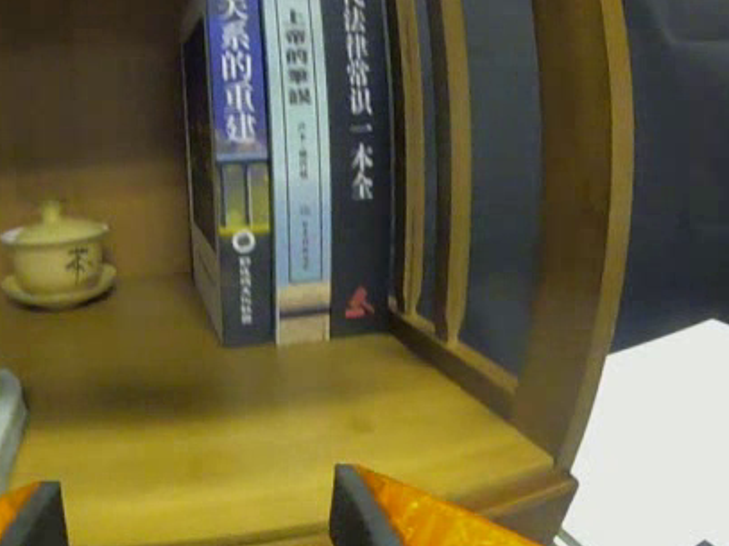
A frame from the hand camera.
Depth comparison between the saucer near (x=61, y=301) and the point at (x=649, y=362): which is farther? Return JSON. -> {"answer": "point at (x=649, y=362)"}
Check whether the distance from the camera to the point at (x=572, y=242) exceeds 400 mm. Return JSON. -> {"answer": false}
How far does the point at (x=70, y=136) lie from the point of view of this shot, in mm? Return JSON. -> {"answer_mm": 438}
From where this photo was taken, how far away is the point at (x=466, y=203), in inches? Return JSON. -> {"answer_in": 11.5}
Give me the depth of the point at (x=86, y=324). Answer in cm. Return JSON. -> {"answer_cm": 36.8}
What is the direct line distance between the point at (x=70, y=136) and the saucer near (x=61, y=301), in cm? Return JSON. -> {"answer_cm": 17.0}
